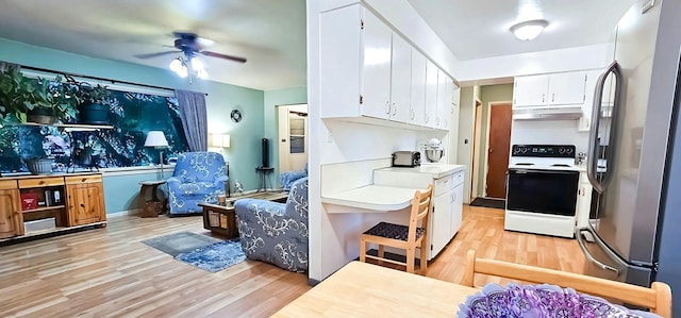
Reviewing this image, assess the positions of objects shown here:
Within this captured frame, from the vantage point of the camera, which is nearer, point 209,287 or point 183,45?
point 209,287

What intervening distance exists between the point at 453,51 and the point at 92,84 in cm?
520

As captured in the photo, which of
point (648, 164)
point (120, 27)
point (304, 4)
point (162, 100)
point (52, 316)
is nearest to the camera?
point (648, 164)

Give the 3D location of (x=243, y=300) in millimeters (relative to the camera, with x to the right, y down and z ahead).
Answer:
(-727, 1056, 2184)

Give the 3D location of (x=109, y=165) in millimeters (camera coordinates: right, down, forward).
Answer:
(-3581, 99, 4527)

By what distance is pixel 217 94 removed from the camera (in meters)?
5.92

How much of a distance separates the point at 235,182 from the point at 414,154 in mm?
4374

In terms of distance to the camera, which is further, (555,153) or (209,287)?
(555,153)

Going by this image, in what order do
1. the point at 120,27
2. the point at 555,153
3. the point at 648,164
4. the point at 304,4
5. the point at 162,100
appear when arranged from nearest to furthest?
the point at 648,164
the point at 304,4
the point at 120,27
the point at 555,153
the point at 162,100

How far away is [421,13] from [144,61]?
4196 mm

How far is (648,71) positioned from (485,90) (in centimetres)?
516

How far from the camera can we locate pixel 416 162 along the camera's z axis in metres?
3.33

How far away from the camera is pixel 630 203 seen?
3.98 feet

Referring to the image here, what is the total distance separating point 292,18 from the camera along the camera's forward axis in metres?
2.91

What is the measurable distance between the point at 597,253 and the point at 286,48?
12.0 feet

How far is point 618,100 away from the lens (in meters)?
1.42

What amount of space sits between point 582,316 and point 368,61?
1868 mm

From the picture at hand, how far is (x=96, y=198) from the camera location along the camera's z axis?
3963 mm

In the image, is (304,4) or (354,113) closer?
(354,113)

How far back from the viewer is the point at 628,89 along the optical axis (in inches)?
52.6

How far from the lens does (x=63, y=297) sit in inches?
87.5

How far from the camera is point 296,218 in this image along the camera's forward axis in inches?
99.2

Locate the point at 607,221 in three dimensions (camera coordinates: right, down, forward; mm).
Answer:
(1335, 315, 1466)
